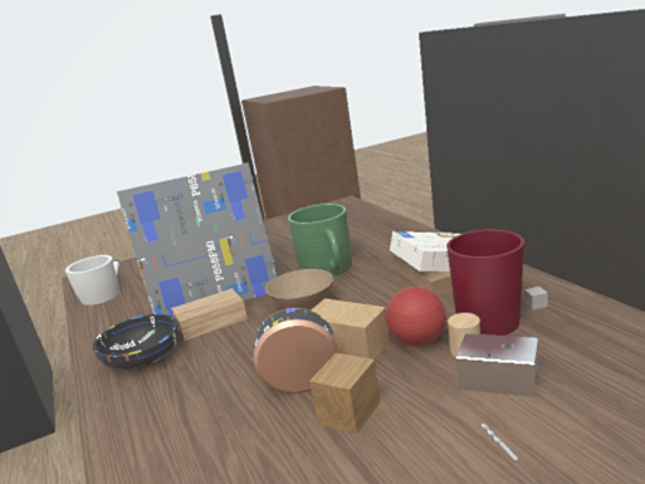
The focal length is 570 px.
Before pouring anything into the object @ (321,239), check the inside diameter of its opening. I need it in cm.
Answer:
8
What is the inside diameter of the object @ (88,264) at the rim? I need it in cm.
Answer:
6
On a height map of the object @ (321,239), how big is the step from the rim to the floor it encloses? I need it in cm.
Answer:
9
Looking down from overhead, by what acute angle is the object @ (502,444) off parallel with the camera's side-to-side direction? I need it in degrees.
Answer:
73
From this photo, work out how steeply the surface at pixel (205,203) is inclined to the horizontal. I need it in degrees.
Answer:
76
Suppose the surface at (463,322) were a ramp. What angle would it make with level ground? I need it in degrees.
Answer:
2
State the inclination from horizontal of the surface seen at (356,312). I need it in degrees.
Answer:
0
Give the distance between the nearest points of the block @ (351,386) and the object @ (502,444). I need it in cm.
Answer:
10
